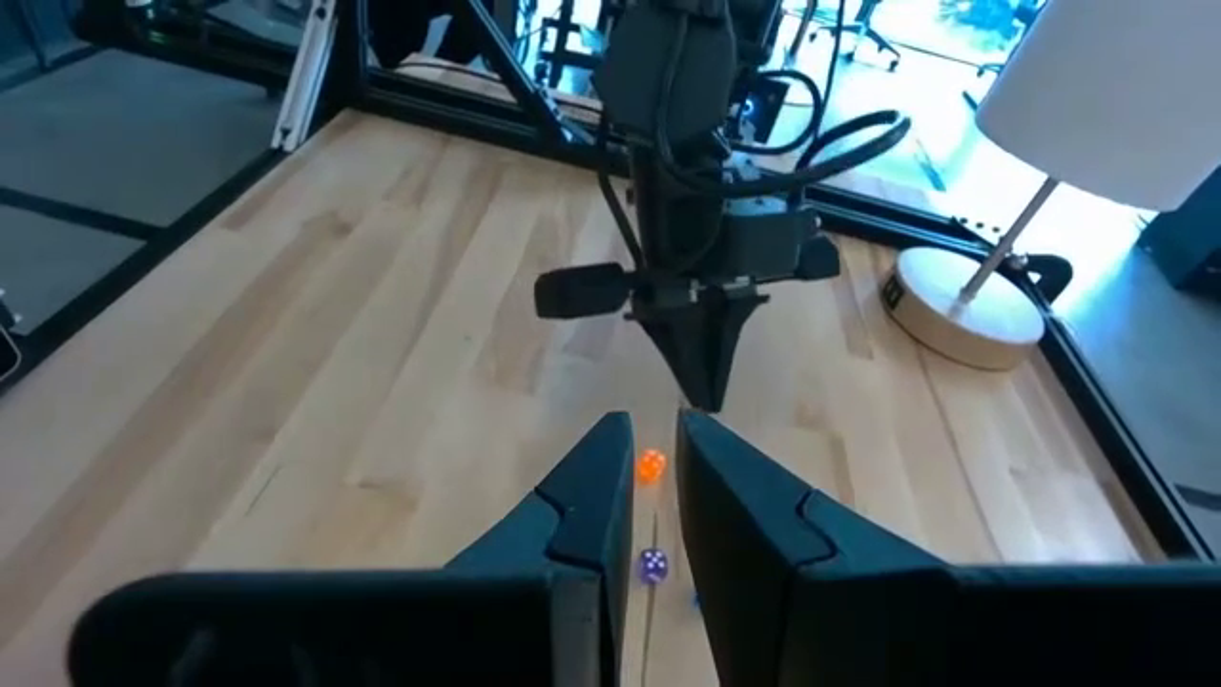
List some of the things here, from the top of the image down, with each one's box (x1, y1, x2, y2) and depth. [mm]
1. white table lamp: [883, 0, 1221, 370]; 412 mm
2. purple die: [639, 548, 668, 584]; 334 mm

